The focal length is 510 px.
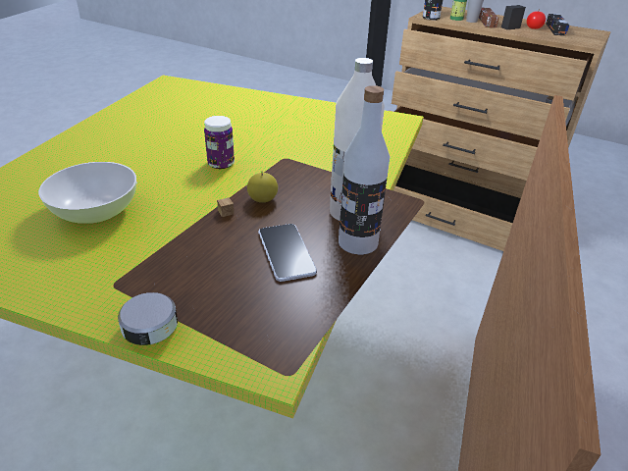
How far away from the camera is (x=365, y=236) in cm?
92.4

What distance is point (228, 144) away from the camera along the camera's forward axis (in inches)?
45.50

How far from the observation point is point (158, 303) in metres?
0.778

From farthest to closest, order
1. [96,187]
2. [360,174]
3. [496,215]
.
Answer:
[496,215], [96,187], [360,174]

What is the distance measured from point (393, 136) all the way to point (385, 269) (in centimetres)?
92.5

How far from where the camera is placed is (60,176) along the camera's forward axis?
3.389 ft

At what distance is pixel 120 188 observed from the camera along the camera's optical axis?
106.8 cm

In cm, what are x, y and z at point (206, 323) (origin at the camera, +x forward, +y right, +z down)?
(79.6, -16.9, 13.8)

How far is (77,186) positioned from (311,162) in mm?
525

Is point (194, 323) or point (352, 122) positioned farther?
point (352, 122)

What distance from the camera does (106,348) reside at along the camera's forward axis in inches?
30.09

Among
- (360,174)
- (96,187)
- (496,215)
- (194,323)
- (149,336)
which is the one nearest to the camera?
(149,336)

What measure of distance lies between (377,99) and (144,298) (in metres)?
0.476

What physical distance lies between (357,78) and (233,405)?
3.755 feet

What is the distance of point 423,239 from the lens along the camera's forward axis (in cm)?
235.7

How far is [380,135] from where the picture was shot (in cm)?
83.3

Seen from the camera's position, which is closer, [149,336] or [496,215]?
[149,336]

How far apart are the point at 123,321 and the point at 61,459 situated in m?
0.982

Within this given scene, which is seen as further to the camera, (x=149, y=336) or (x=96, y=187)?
(x=96, y=187)

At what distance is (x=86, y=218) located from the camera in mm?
945

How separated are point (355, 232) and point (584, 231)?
195.7 centimetres

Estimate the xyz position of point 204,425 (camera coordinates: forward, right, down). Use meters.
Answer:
(1.556, -0.336, 0.583)

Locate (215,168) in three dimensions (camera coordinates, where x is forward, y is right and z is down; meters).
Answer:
(1.187, -0.231, -0.157)
